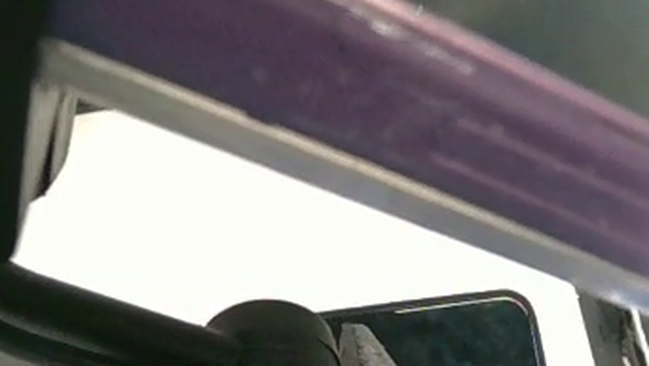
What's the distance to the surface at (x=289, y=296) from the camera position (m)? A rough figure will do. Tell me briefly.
Depth: 0.40 meters.
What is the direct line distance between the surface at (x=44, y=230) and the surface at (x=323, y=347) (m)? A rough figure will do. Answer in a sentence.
That's roughly 0.35 meters.
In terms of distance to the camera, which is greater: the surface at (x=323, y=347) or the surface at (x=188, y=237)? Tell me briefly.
The surface at (x=188, y=237), by depth.
